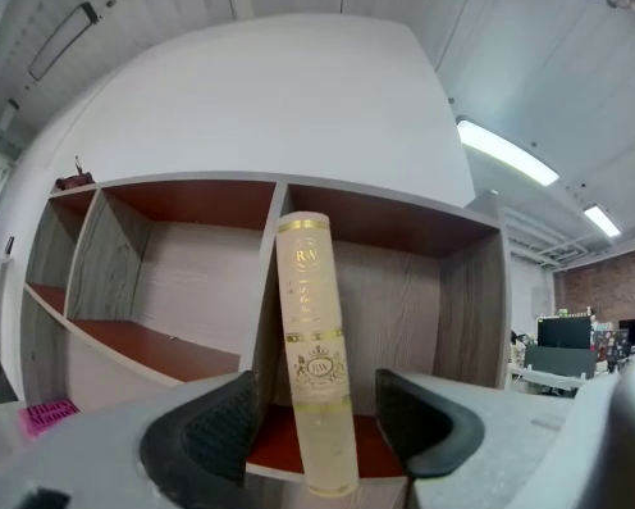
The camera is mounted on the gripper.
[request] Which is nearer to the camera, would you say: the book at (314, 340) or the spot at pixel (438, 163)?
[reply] book at (314, 340)
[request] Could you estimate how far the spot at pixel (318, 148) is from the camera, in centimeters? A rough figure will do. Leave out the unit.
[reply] 38
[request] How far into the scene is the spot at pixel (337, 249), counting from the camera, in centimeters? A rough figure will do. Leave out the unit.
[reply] 30
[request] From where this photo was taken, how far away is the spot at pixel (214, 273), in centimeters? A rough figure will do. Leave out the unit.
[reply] 29
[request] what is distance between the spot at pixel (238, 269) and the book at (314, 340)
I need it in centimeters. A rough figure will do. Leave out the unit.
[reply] 22
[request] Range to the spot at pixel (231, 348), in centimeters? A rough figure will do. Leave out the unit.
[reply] 26
